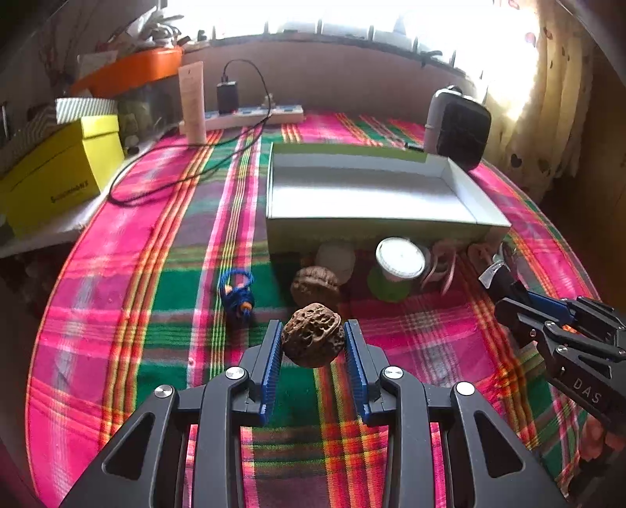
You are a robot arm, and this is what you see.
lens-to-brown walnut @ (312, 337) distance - 10.4 centimeters
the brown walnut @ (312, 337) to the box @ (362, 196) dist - 18.2 centimeters
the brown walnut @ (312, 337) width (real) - 2.8 centimeters
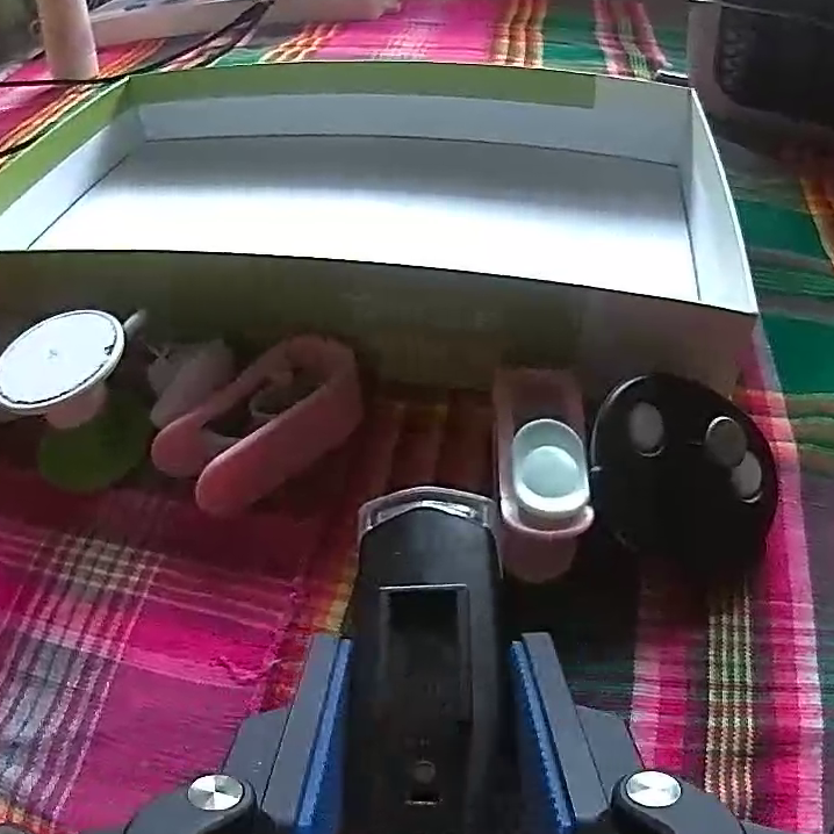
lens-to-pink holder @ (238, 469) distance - 14.4 centimeters
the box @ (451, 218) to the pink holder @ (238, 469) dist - 12.6 centimeters
